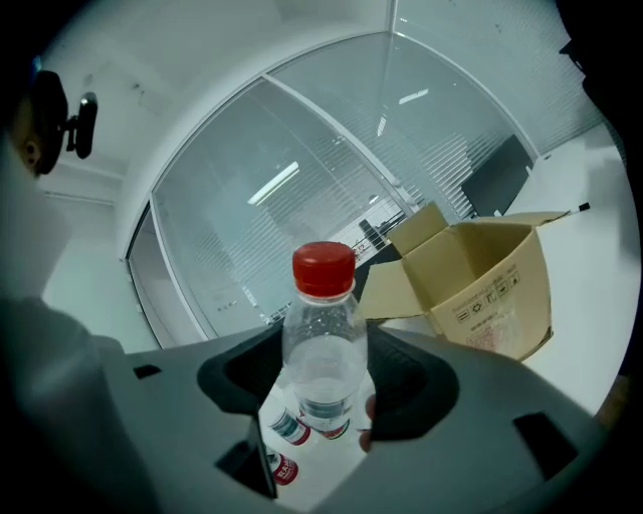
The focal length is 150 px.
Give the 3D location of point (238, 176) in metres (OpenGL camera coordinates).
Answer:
(-0.441, 0.403, -0.678)

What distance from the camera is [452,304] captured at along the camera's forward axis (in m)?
0.142

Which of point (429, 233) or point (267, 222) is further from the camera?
point (267, 222)

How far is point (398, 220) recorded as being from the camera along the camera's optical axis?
1.919 feet

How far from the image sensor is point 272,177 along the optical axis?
2.146ft

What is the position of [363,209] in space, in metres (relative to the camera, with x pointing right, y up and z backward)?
(0.165, 0.185, -0.606)

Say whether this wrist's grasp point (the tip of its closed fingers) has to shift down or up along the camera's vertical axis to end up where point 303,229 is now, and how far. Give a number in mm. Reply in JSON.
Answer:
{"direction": "up", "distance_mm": 159}

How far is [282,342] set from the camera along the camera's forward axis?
8.6 cm

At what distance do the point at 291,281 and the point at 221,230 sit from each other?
0.463 m

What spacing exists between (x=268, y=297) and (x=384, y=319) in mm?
619

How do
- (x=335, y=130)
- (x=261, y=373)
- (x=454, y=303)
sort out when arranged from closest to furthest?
(x=261, y=373)
(x=454, y=303)
(x=335, y=130)

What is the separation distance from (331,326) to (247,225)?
73.3 cm

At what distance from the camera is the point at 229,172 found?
0.684 meters

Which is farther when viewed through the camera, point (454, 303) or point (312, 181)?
point (312, 181)

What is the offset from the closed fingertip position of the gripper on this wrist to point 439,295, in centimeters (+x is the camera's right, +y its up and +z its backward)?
(36.4, -7.7, -28.6)

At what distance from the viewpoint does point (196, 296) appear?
743mm

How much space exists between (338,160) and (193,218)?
86.8cm

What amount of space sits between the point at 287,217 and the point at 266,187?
189 mm

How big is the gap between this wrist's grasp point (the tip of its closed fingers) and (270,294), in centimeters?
64.1

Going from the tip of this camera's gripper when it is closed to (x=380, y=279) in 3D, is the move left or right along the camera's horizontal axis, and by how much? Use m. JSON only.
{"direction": "right", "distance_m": 0.135}

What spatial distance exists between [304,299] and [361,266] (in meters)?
0.495

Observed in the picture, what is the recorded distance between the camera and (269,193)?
25.99 inches

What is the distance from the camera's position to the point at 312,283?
0.070m

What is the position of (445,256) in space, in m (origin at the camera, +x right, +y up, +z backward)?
(0.355, -0.008, -0.372)

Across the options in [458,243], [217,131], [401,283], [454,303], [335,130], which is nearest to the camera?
[454,303]

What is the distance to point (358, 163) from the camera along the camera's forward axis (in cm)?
59.2

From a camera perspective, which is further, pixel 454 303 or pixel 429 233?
pixel 429 233
